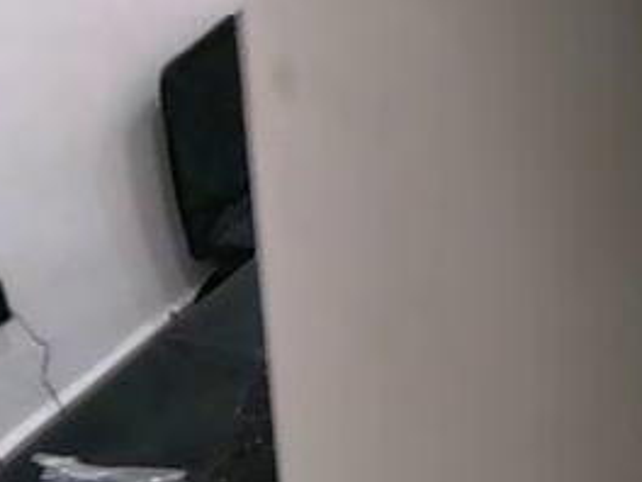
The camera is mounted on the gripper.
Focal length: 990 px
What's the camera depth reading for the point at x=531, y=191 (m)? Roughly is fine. 0.05 metres.
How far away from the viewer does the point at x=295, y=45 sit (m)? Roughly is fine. 0.05 metres.
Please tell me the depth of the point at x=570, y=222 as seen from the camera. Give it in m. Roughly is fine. 0.05 metres.
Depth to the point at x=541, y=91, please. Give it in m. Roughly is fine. 0.05 metres.
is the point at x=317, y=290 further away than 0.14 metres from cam Nope.
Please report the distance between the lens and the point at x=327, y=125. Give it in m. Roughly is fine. 0.05 metres.
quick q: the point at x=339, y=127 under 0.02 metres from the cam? Nope.
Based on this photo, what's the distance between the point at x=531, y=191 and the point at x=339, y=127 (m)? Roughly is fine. 0.01 metres.
